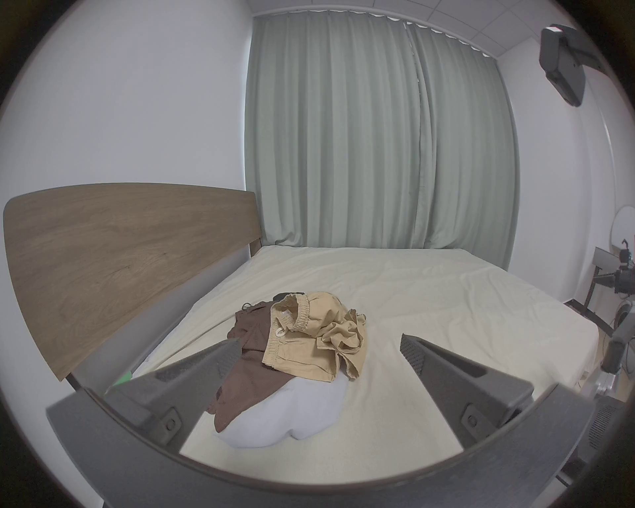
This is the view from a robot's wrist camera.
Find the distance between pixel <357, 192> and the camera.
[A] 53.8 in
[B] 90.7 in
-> A
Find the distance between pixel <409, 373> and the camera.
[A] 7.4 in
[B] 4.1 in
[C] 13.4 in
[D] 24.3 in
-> C
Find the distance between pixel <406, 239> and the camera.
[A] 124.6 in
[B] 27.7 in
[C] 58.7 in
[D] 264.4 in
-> C
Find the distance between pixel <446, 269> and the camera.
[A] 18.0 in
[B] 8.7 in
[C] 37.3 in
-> C
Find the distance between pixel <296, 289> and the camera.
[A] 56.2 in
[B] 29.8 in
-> B
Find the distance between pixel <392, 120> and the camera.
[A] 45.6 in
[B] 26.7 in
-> A
